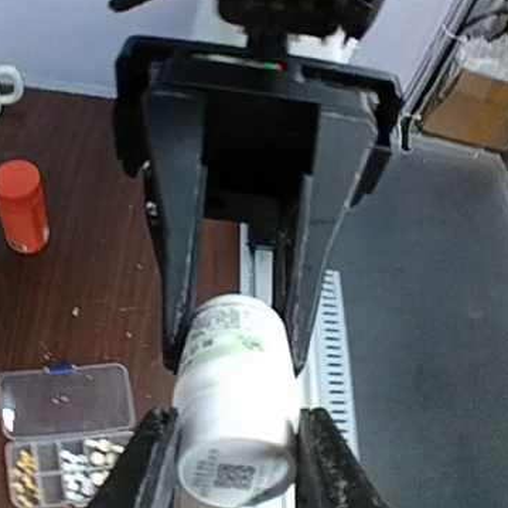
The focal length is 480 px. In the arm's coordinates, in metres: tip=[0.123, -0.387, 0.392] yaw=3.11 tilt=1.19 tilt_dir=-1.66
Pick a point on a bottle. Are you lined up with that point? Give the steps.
Bottle: at (16, 179)
Spot straight below the gripper: (237, 431)
Gap right in the image ≈ -0.190 m
Gap up in the image ≈ 0.293 m
Image right, in the arm's axes = (cos(yaw), sin(yaw)) = (cos(3.11), sin(3.11)) = (-1.000, 0.032)
Image up, in the arm's axes = (-sin(yaw), cos(yaw)) = (-0.032, -1.000)
Move = gap right * image right + gap up * image up = -0.190 * (-1.000, 0.032) + 0.293 * (-0.032, -1.000) = (0.181, -0.299) m
New position = tip + move = (0.123, -0.387) + (0.181, -0.299) = (0.304, -0.686) m
Distance to move = sqrt(0.181^2 + (-0.299)^2) = 0.350 m
Lined up (within 0.02 m)? 0.350 >= 0.02, so no
